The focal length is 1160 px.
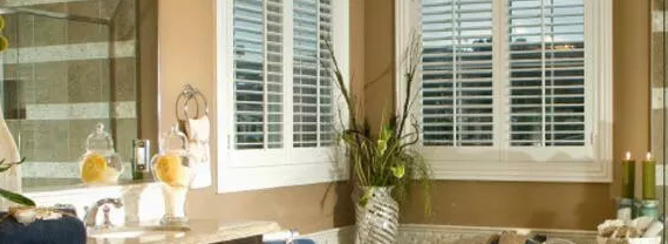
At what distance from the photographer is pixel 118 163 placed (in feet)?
12.8

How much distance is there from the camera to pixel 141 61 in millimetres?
4133

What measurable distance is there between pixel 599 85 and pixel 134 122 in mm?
2367

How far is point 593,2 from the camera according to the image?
5.43 meters

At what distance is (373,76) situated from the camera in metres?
5.87

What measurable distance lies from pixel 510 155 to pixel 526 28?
62cm

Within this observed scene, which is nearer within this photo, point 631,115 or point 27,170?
point 27,170

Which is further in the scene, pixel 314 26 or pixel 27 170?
pixel 314 26

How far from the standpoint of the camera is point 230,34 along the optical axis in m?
4.68

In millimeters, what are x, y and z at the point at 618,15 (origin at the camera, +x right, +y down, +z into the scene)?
(1330, -497, 5373)

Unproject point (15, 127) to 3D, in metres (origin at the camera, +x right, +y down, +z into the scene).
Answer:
(-0.95, 0.02, 3.53)

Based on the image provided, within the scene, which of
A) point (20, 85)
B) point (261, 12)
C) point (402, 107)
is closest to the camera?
point (20, 85)

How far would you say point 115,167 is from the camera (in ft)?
12.7

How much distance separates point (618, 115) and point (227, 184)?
1908 millimetres

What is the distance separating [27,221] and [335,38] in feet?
8.89

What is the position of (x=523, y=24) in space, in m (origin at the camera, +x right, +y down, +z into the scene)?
(0.92, -0.47, 5.58)

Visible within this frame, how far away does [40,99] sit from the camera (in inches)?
143

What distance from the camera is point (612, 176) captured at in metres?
5.40

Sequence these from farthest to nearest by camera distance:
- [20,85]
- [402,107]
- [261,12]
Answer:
[402,107] → [261,12] → [20,85]

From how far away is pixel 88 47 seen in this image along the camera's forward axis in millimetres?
3864

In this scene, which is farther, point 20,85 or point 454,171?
point 454,171

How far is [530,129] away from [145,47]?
216 centimetres

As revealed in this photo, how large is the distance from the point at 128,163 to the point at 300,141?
53.6 inches
